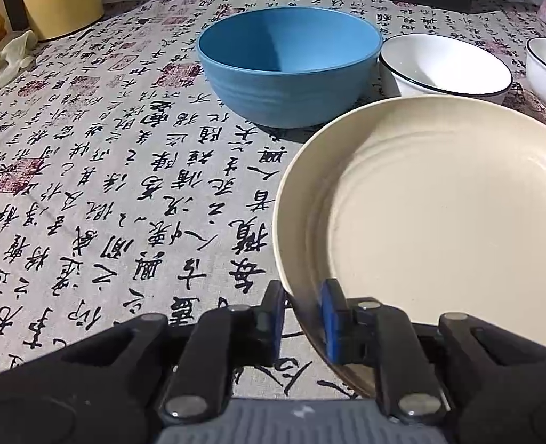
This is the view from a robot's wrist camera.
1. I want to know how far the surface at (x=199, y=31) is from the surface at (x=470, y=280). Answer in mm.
483
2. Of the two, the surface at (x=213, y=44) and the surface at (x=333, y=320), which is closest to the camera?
surface at (x=333, y=320)
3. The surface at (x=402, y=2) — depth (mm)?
575
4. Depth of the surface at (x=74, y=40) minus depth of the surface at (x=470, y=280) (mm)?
353
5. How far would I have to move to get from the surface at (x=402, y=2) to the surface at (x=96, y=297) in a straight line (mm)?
632
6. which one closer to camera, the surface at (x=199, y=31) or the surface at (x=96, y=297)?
surface at (x=96, y=297)
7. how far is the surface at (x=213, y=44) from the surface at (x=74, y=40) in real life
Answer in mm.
372
